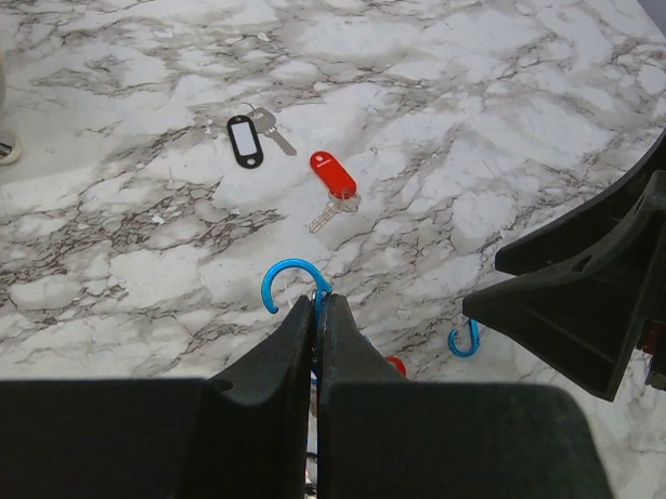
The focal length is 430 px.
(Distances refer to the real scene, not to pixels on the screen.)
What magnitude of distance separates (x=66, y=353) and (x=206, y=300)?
0.089m

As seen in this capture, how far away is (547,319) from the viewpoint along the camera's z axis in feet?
0.650

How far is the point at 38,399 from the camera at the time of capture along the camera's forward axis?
0.107 ft

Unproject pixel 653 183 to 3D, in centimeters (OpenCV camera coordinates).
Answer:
(10.6, -2.2, 13.7)

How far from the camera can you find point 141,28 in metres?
0.369

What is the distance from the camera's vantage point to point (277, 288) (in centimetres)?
30.6

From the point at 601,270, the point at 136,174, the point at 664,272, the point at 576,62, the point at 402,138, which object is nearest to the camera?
the point at 664,272

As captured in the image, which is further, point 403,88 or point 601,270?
point 403,88

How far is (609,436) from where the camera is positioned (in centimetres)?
31.3

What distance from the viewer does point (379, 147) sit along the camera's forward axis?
14.65 inches

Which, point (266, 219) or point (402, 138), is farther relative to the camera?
point (402, 138)

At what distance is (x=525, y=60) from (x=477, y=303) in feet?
1.184

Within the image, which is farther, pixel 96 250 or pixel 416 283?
pixel 416 283

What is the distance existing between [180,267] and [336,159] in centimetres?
15.3

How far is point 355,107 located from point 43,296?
0.927 ft

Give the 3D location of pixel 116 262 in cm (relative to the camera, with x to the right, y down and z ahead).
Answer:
(-14.8, 0.9, 29.0)

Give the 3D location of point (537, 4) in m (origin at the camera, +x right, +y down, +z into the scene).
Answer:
(0.247, -0.295, 0.504)

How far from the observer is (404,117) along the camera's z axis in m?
0.392

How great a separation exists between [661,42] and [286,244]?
1.832 feet

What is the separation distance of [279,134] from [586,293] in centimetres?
26.0

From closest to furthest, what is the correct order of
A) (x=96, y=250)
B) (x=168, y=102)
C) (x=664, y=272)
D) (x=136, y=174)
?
1. (x=664, y=272)
2. (x=96, y=250)
3. (x=136, y=174)
4. (x=168, y=102)

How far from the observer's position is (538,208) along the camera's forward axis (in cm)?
38.4

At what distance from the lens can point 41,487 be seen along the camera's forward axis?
2.9 cm
